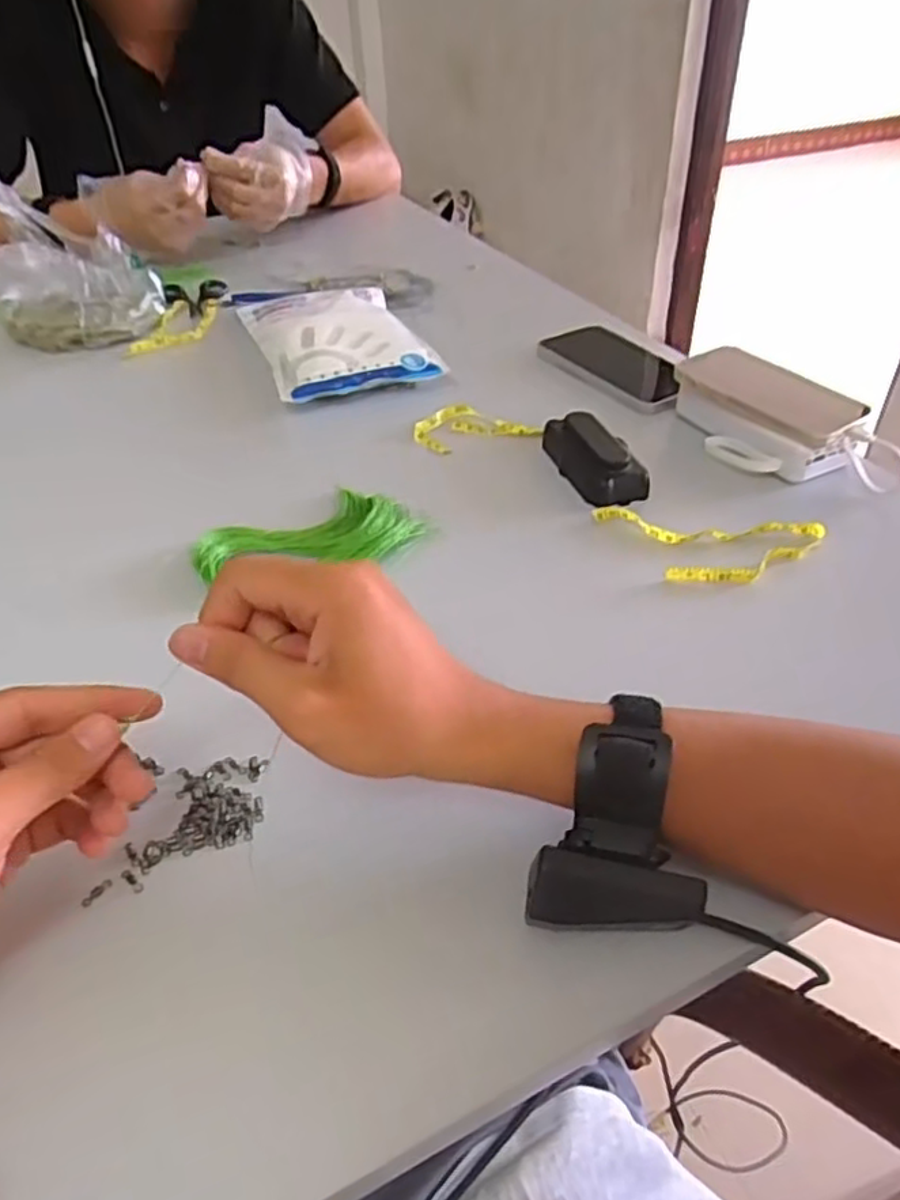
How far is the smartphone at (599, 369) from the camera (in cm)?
69.3
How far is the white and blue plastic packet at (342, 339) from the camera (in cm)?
72.7
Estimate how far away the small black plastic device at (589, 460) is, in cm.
58.3
